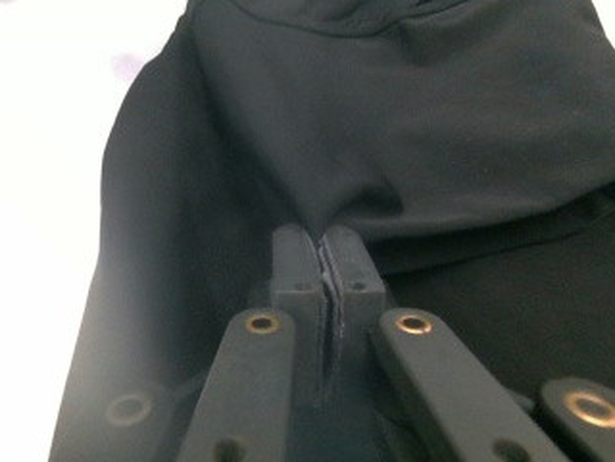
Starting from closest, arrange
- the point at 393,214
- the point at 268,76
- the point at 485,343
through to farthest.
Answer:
1. the point at 485,343
2. the point at 393,214
3. the point at 268,76

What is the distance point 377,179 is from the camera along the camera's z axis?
0.498 feet

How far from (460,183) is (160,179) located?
4.18 inches

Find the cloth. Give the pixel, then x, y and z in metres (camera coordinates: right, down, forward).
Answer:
(406,135), at (0.038, -0.037, 0.167)

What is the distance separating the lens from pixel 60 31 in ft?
0.668

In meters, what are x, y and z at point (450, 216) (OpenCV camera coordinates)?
(0.046, -0.005, 0.139)

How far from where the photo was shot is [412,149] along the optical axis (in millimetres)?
164

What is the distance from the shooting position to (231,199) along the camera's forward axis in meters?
0.154

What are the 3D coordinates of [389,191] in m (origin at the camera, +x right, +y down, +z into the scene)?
(0.028, -0.014, 0.148)

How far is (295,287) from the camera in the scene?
79 millimetres

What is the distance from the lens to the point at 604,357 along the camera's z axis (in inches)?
4.15

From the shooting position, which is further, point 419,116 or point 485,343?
point 419,116

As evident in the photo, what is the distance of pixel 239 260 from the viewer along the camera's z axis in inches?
5.42

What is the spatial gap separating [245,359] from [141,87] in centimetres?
14.8

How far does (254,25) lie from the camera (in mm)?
196

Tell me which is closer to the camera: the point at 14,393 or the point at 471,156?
the point at 14,393

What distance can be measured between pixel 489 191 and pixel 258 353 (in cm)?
11.3
